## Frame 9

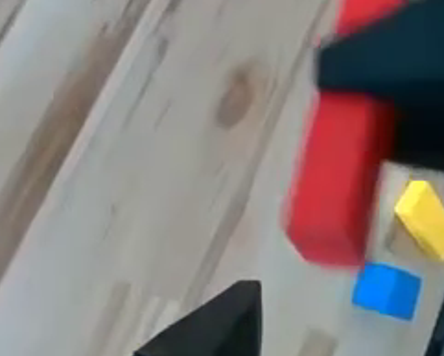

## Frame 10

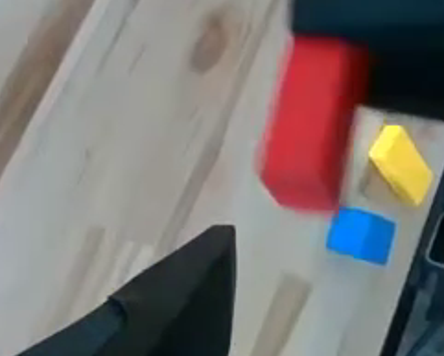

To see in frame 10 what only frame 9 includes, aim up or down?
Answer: up
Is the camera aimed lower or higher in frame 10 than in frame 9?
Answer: lower
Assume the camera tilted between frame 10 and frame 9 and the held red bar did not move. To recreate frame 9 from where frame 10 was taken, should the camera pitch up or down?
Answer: up
